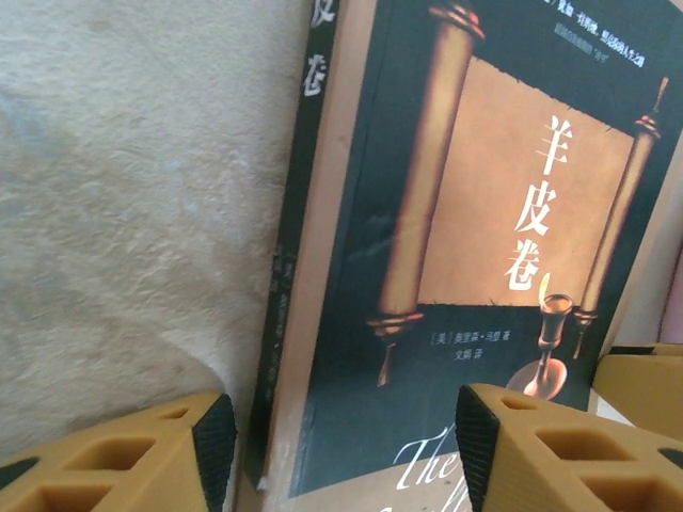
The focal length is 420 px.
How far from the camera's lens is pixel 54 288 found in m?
0.071

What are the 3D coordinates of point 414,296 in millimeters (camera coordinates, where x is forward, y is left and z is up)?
(93, -17, -9)

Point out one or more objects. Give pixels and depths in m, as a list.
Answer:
- book [480,213]: 0.099 m

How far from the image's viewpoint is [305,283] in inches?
3.07

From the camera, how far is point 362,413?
9.3 centimetres

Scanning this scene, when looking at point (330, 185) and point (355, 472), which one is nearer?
point (330, 185)

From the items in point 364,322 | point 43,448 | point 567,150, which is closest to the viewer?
point 43,448

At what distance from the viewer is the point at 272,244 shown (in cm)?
9.1

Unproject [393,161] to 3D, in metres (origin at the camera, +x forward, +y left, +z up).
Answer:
(0.082, -0.011, 0.018)

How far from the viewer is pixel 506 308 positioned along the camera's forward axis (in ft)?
0.372

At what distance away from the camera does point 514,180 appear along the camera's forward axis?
4.05 inches

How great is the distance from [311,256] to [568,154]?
8.0 centimetres

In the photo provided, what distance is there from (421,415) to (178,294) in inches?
2.56

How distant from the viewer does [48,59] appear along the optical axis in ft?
0.213

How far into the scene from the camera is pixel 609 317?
150 millimetres

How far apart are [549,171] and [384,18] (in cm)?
6.1

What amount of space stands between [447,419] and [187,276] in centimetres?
7.7

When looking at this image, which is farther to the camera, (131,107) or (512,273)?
(512,273)
